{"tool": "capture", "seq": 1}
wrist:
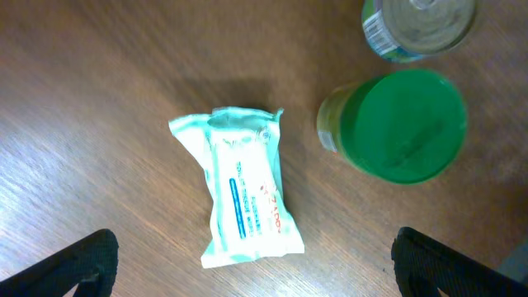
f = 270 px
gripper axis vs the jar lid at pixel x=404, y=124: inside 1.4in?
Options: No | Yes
No
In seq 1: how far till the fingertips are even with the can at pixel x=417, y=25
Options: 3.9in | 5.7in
5.7in
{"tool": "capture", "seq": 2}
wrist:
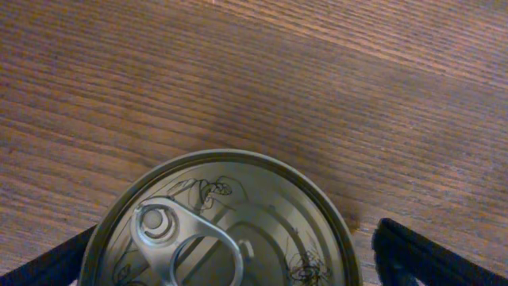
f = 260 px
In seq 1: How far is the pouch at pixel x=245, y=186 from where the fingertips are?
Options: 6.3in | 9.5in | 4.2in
4.2in
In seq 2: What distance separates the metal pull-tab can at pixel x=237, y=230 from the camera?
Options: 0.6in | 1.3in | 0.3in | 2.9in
2.9in
